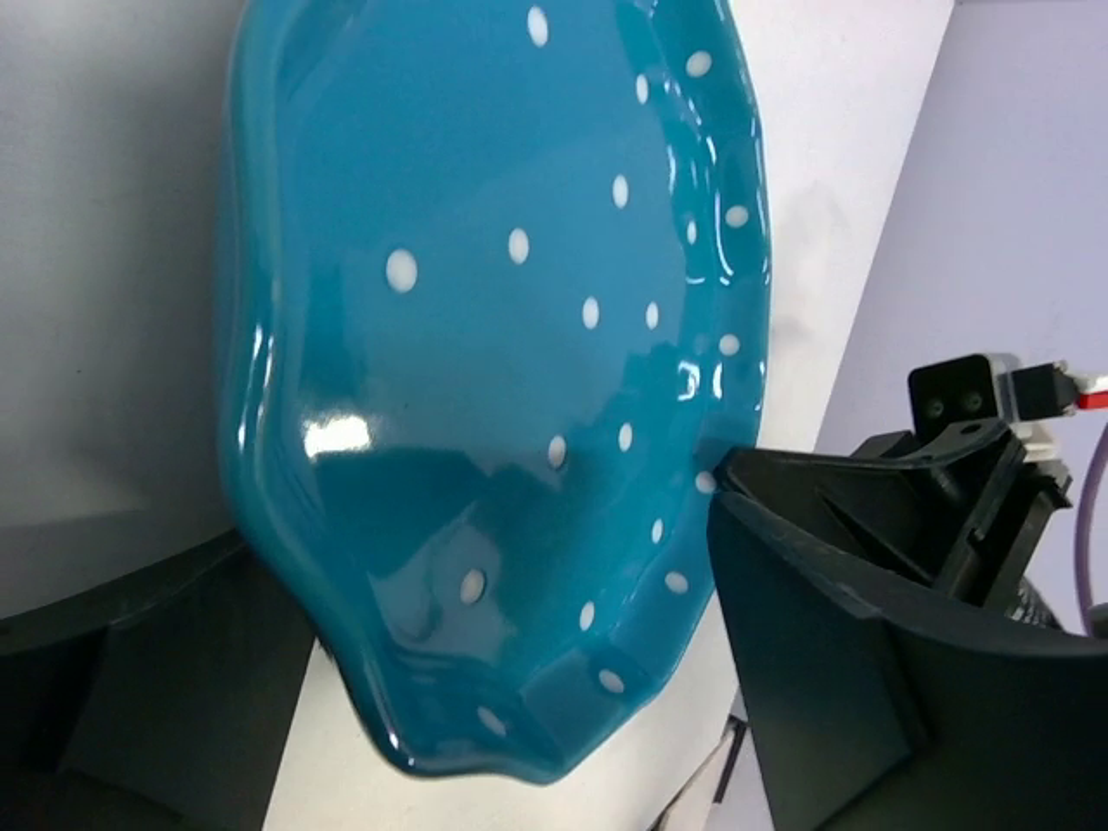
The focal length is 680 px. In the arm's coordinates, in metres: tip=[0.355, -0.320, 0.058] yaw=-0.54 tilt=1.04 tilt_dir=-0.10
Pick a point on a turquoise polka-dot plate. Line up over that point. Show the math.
Turquoise polka-dot plate: at (494, 250)
Where the gripper would land: (455, 476)
Offset right in the image ≈ 0.024 m
Offset up in the image ≈ 0.047 m
Image right, in the arm's axes = (cos(yaw), sin(yaw)) = (cos(-0.54), sin(-0.54)) = (0.858, -0.514)
Image up, in the arm's axes = (-sin(yaw), cos(yaw)) = (0.514, 0.858)
Move = offset right · image right + offset up · image up = 0.024 · (0.858, -0.514) + 0.047 · (0.514, 0.858) = (0.045, 0.028) m
Target = tip + move = (0.355, -0.320) + (0.045, 0.028) = (0.400, -0.292) m
Distance to move = √(0.045² + 0.028²) = 0.053 m
Lined up already (within 0.02 m)? 0.053 ≥ 0.02, so no
